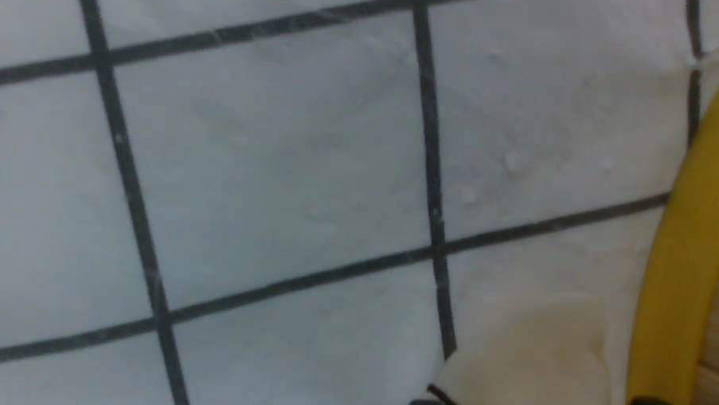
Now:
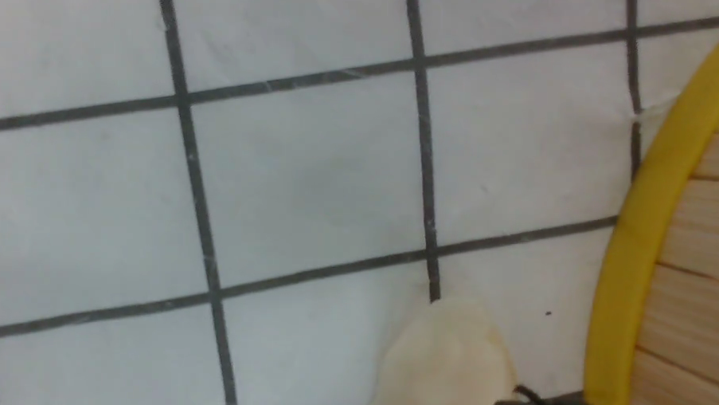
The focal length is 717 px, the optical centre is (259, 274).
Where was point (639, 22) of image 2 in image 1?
out of view
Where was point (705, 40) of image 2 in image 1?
out of view
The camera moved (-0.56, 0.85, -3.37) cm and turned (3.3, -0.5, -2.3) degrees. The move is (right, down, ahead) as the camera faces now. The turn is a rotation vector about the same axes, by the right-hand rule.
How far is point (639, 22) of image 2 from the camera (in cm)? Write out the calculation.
In image 1: out of view, so can't triangulate
Estimated depth ≈ 15.2 cm
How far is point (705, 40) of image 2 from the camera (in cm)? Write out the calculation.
In image 1: out of view, so can't triangulate
Estimated depth ≈ 15.5 cm
